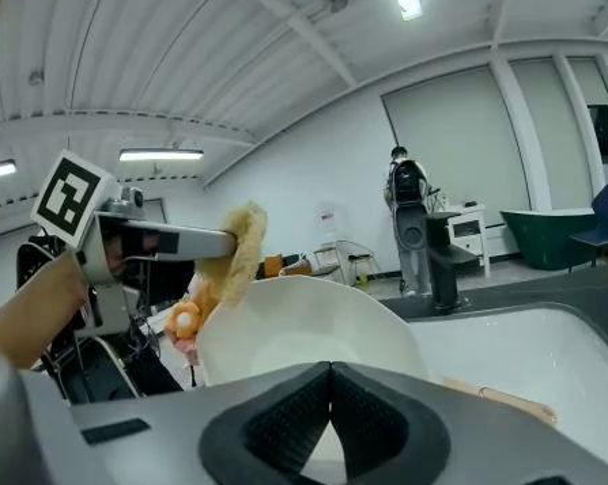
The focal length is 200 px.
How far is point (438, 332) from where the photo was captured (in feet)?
0.97

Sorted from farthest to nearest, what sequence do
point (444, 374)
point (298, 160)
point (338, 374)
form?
1. point (298, 160)
2. point (444, 374)
3. point (338, 374)

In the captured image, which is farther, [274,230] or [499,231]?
[274,230]

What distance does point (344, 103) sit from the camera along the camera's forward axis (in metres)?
2.82

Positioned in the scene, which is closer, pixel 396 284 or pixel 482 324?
pixel 482 324

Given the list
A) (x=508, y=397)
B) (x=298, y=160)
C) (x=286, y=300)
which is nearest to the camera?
(x=508, y=397)

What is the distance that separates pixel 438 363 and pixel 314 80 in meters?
3.36

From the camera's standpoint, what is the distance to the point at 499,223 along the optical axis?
1.95m

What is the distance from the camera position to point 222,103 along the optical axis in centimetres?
255.5

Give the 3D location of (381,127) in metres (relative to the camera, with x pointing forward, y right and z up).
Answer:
(2.616, 1.045, 1.667)

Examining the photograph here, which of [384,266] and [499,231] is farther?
[384,266]

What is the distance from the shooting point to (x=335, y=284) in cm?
40.2

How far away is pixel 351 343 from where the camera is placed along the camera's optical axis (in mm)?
348

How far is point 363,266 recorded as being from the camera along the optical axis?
3009 mm

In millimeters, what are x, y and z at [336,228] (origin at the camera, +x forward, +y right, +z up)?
(3088, 490, 212)

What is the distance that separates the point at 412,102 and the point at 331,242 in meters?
2.38

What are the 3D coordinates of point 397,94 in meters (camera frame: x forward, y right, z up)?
(2.459, 1.261, 2.174)

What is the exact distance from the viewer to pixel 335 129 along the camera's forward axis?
9.696 feet

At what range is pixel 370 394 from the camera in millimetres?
64

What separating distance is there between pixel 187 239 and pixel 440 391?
21.5 cm

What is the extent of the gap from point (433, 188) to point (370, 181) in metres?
0.87

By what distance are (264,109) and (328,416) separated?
12.057ft

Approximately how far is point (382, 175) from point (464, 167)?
111.4 centimetres
